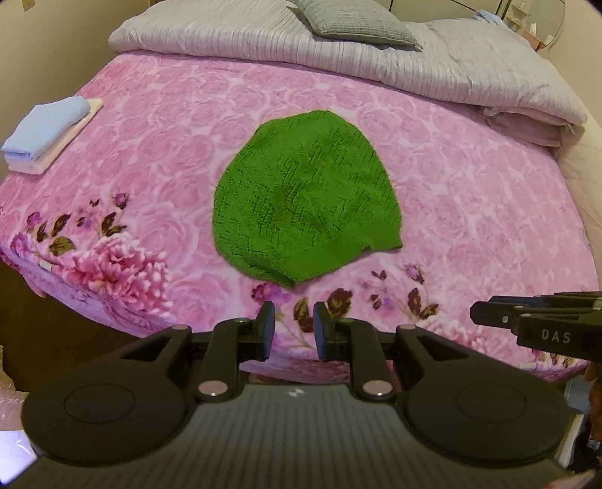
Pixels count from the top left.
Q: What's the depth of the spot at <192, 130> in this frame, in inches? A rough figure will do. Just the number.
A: 25
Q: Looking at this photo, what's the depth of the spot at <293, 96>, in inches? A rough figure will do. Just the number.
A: 28
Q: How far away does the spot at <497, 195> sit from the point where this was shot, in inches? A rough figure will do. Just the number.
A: 25
